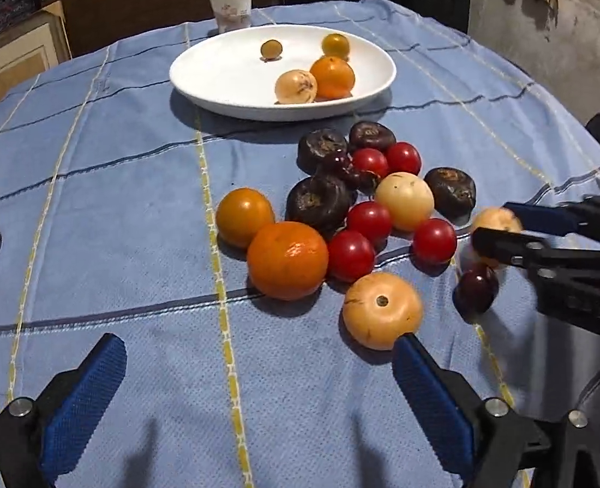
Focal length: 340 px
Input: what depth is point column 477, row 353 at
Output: It's about 17.5 centimeters away.
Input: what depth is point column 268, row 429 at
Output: It's about 15.1 centimeters away.
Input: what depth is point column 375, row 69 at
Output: It's about 35.3 centimeters away.
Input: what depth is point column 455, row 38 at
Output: It's about 48.3 centimeters away.
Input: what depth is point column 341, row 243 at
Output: It's about 19.5 centimeters away.
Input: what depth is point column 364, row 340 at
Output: It's about 16.6 centimeters away.
